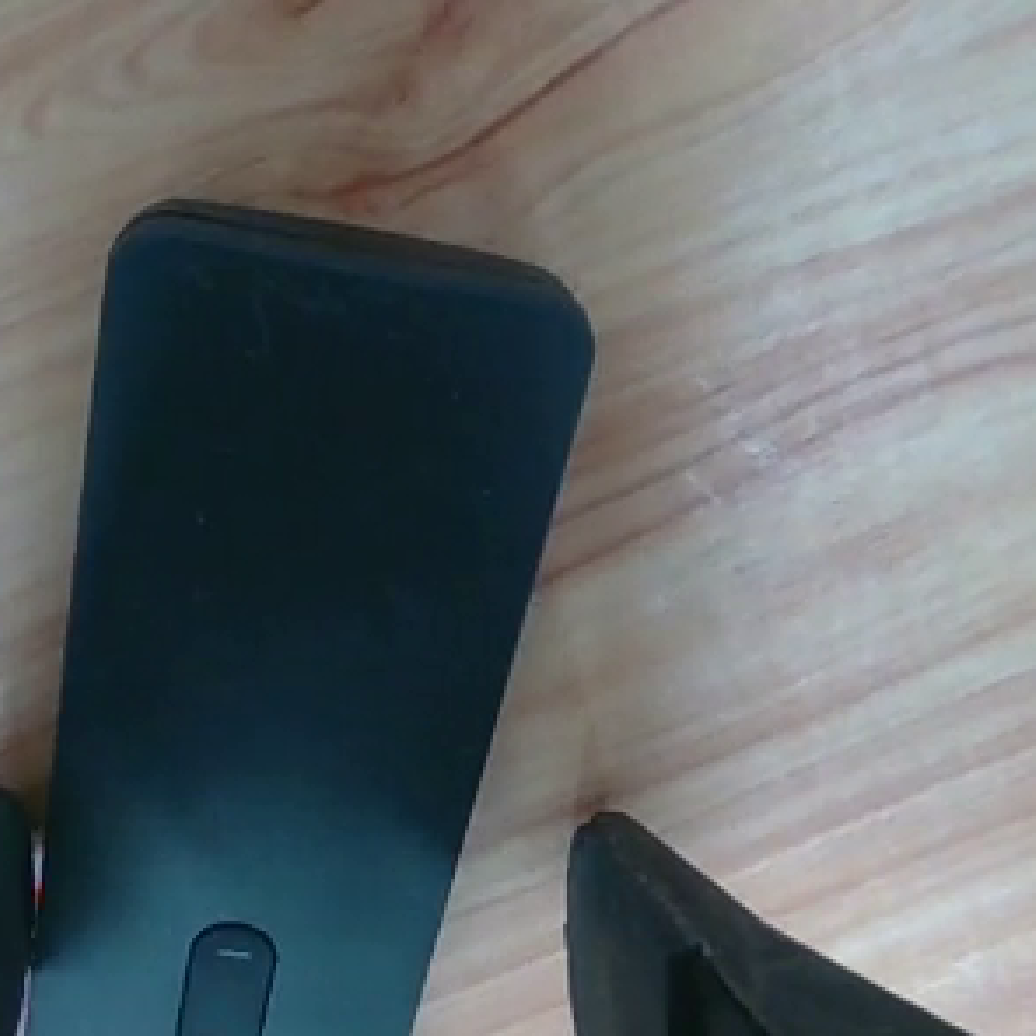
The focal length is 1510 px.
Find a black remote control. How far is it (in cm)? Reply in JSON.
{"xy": [341, 369], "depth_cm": 12.0}
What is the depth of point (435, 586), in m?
0.129
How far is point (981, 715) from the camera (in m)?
0.145
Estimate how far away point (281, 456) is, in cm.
12.3
